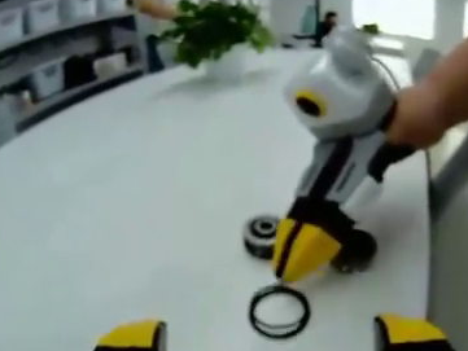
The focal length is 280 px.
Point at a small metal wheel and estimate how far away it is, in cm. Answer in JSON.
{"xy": [259, 229], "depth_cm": 24.6}
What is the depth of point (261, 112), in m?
0.573
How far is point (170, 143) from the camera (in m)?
0.468
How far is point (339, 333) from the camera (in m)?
0.179
